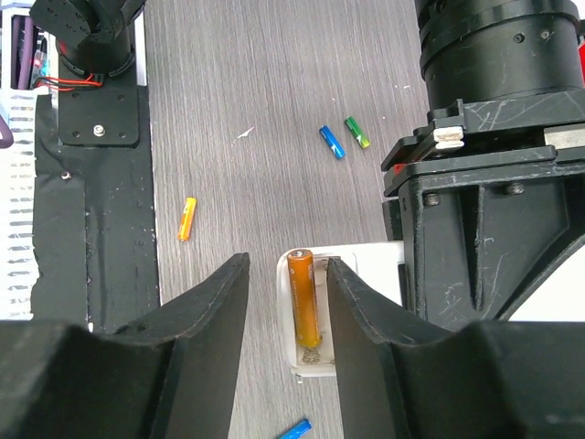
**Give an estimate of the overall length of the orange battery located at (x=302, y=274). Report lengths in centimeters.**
around 4.2 centimeters

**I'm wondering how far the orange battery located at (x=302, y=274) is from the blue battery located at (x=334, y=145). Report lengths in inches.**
around 11.9 inches

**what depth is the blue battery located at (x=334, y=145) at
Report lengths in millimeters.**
around 422 millimeters

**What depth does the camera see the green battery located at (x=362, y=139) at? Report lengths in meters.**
around 0.436 meters

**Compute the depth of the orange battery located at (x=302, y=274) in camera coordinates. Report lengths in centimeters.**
around 14.3 centimeters

